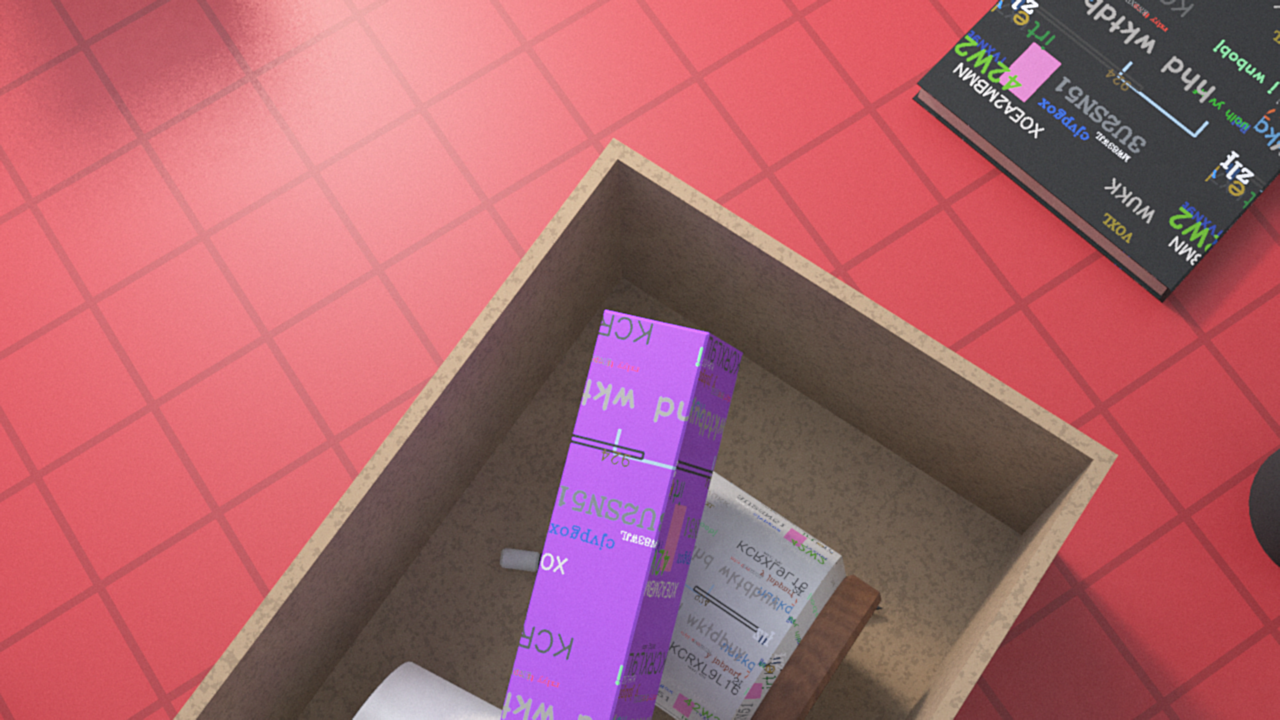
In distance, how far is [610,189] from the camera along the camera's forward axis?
62.5 cm

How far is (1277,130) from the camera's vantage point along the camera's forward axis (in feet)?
2.385

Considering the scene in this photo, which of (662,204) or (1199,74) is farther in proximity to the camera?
(1199,74)

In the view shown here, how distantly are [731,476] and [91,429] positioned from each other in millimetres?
255

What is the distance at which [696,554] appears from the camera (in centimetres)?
59.8

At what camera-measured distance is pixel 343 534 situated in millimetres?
579

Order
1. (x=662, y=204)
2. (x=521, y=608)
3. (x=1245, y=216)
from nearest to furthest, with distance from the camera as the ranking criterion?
(x=662, y=204)
(x=521, y=608)
(x=1245, y=216)

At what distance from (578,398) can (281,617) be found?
17.6cm

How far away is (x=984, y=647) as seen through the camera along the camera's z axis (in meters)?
0.558

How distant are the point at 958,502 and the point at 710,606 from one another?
14.4 centimetres

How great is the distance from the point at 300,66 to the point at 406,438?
24.0cm

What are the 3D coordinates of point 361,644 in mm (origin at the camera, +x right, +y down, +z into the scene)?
(-106, 109, 676)

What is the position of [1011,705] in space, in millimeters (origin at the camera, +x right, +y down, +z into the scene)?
(141, 131, 671)

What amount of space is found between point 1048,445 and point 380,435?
0.869 ft

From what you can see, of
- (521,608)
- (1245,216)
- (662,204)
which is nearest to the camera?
(662,204)

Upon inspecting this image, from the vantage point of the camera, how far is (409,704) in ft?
1.993

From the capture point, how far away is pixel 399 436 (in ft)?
1.903

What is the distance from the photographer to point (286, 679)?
621 millimetres

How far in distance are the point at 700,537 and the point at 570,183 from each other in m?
0.197

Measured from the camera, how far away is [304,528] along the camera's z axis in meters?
0.693

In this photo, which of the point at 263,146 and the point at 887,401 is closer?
the point at 887,401

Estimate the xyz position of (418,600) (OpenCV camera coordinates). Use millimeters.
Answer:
(-85, 92, 681)
